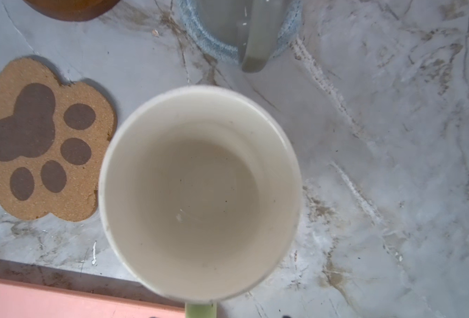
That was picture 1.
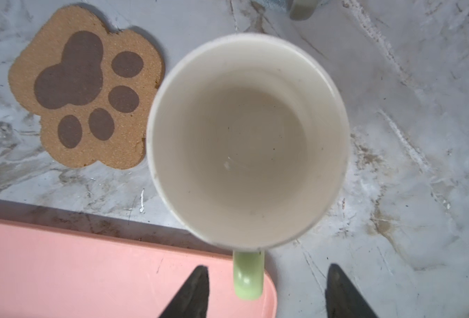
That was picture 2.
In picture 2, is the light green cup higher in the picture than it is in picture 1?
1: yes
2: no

1

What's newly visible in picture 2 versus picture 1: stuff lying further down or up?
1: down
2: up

1

